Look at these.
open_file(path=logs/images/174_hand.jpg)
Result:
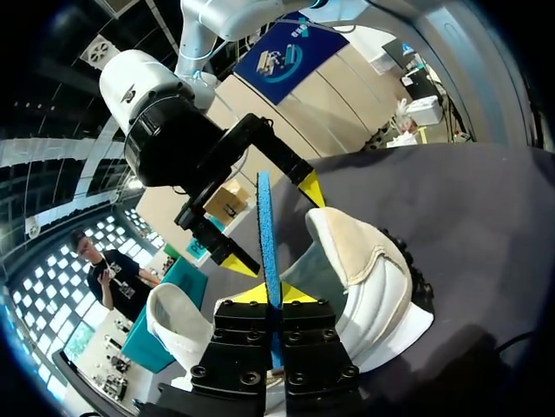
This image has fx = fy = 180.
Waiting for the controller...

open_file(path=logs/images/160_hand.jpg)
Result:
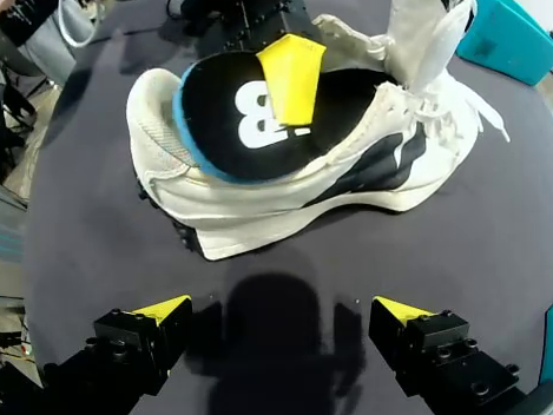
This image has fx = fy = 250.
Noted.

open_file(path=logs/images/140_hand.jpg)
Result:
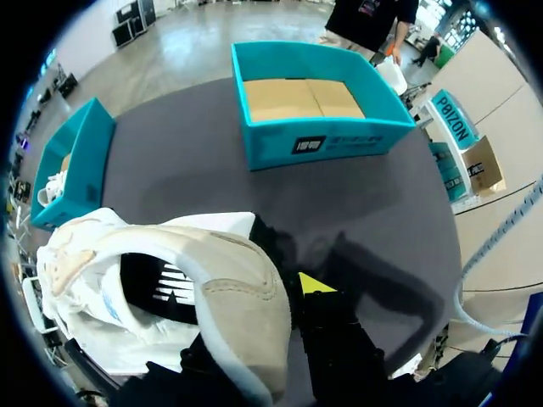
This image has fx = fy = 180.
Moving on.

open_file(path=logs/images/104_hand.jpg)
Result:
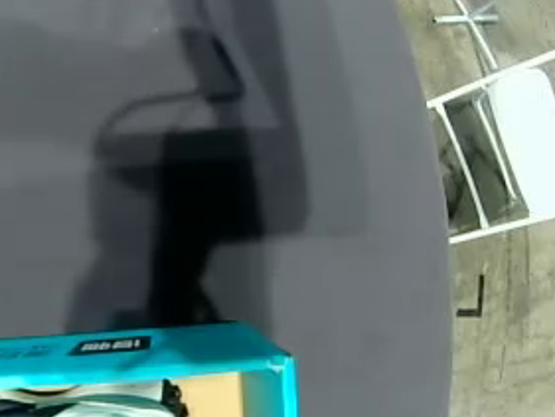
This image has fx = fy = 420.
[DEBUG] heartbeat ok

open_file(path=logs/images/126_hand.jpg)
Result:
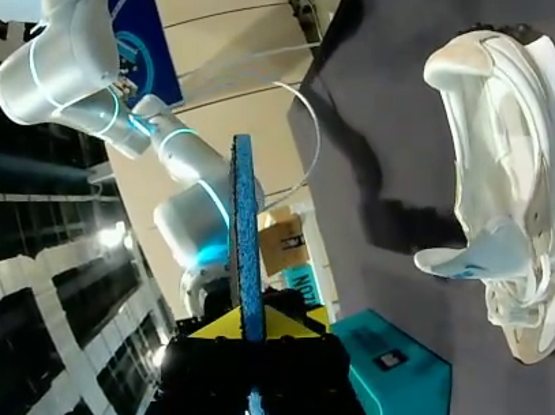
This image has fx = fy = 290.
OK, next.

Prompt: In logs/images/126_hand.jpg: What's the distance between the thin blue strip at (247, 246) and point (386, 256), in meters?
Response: 0.525

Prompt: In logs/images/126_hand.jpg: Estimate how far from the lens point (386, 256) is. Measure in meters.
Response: 0.559

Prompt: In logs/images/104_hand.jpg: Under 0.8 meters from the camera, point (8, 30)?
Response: yep

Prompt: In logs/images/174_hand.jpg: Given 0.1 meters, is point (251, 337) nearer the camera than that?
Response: yep

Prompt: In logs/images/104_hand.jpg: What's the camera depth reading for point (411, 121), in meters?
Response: 0.441

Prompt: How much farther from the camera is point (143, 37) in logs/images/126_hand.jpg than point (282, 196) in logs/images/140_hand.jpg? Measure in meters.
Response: 1.089

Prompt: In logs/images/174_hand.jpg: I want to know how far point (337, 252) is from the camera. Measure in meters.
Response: 0.077

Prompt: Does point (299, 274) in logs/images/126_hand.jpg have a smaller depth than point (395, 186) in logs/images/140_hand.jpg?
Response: nope

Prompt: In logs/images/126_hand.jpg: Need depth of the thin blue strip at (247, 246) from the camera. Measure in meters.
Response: 0.098

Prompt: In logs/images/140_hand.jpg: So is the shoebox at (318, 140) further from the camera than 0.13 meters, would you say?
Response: yep

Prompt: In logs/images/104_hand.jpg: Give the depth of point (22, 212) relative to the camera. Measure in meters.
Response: 0.321

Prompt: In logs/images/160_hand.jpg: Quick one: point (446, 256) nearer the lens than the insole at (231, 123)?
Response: nope

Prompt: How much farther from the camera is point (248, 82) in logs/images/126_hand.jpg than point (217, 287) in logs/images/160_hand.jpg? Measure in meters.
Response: 1.890

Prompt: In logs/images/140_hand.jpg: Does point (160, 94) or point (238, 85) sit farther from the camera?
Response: point (160, 94)

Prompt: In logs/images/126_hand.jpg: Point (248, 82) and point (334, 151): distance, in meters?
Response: 1.647

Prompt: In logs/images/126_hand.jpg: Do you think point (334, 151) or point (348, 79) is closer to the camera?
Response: point (348, 79)

